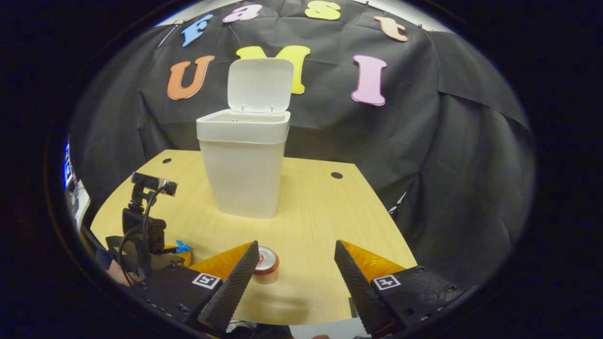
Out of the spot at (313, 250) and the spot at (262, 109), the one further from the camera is the spot at (262, 109).
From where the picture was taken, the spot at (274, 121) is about 416mm away.
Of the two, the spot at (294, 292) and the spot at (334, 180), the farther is the spot at (334, 180).
